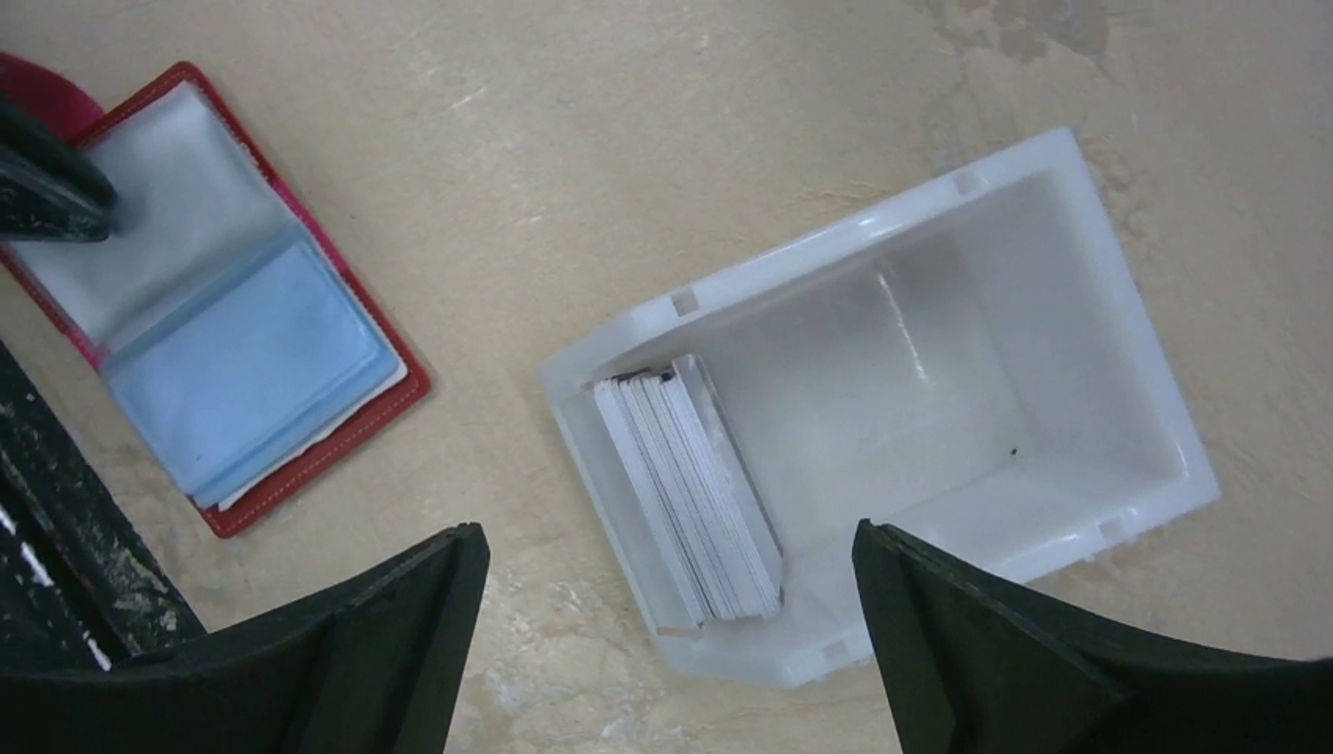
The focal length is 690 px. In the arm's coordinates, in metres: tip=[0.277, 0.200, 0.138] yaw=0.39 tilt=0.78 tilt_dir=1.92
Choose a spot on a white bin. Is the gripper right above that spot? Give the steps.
White bin: pixel (928, 349)
Spot straight below the gripper: (663, 462)
Offset right in the picture ≈ 0.108 m
Offset up in the picture ≈ 0.038 m
Picture right, in the arm's axes = (cos(yaw), sin(yaw)) = (cos(0.39), sin(0.39)) = (0.925, 0.380)
Picture up, in the arm's axes = (-sin(yaw), cos(yaw)) = (-0.380, 0.925)
Move = offset right * picture right + offset up * picture up = 0.108 * (0.925, 0.380) + 0.038 * (-0.380, 0.925) = (0.085, 0.076) m
Goal = tip + move = (0.277, 0.200) + (0.085, 0.076) = (0.362, 0.276) m
Distance to move = sqrt(0.085^2 + 0.076^2) = 0.114 m
Lined up (within 0.02 m)? 0.114 >= 0.02, so no
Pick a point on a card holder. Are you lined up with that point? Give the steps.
Card holder: pixel (214, 310)
Spot straight below the gripper: (663, 462)
Offset right in the picture ≈ -0.171 m
Offset up in the picture ≈ 0.053 m
Picture right, in the arm's axes = (cos(yaw), sin(yaw)) = (cos(0.39), sin(0.39)) = (0.925, 0.380)
Picture up, in the arm's axes = (-sin(yaw), cos(yaw)) = (-0.380, 0.925)
Move = offset right * picture right + offset up * picture up = -0.171 * (0.925, 0.380) + 0.053 * (-0.380, 0.925) = (-0.178, -0.016) m
Goal = tip + move = (0.277, 0.200) + (-0.178, -0.016) = (0.099, 0.184) m
Distance to move = sqrt((-0.178)^2 + (-0.016)^2) = 0.179 m
Lined up (within 0.02 m)? 0.179 >= 0.02, so no
